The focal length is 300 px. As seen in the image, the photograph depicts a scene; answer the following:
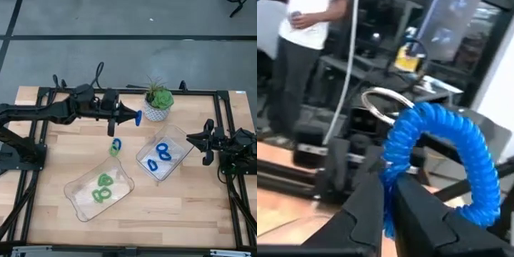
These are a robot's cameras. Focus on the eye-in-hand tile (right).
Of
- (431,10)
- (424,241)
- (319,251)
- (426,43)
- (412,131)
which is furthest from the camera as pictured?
(426,43)

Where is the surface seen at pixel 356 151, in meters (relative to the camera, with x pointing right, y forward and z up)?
(-0.042, 0.413, -0.032)

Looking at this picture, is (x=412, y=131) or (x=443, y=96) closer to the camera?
(x=412, y=131)

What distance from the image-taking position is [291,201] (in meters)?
0.566

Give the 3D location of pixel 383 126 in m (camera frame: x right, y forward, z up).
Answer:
(-0.004, 0.430, 0.003)

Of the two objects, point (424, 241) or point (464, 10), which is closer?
point (424, 241)

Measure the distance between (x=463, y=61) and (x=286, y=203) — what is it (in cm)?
322.1

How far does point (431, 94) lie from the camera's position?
126.6 cm

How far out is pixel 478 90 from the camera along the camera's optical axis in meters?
3.453

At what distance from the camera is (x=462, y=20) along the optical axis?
1373 millimetres

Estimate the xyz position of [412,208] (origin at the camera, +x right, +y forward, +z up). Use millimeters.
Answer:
(7, 73, -20)

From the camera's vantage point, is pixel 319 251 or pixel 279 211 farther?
pixel 279 211

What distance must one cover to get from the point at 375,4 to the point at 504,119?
1.849 meters

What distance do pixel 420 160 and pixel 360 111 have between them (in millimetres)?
108

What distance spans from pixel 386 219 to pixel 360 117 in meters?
0.329

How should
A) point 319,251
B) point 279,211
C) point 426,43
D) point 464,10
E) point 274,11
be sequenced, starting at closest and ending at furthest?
point 319,251
point 279,211
point 426,43
point 464,10
point 274,11

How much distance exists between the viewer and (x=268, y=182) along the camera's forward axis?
0.574 m

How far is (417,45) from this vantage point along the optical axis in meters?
1.103

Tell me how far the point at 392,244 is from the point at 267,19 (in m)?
2.905

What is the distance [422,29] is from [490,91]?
2.425 meters

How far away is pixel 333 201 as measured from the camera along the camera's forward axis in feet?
1.980

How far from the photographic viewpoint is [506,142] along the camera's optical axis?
48.05 inches

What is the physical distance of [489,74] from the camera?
3.312 meters
